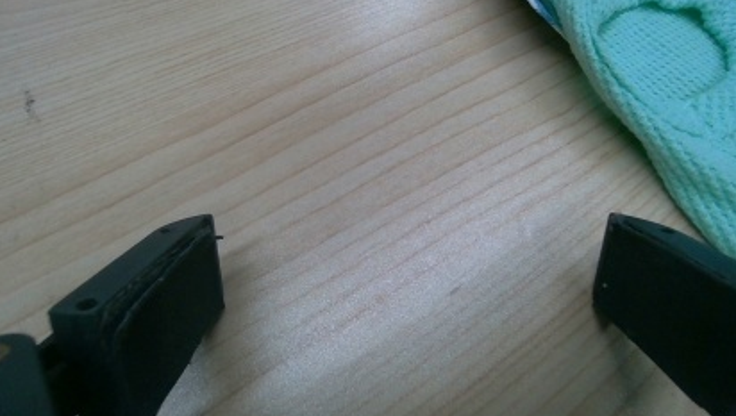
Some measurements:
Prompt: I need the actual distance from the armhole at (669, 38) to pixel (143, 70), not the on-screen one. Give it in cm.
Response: 18.0 centimetres

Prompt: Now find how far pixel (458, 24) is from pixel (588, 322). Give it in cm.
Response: 10.7 centimetres

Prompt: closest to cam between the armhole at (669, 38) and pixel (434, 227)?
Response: pixel (434, 227)

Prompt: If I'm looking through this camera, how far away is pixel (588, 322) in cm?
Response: 9.4 centimetres

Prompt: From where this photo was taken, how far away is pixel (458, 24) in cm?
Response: 14.0 centimetres

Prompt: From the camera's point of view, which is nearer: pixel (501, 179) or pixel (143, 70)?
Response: pixel (501, 179)

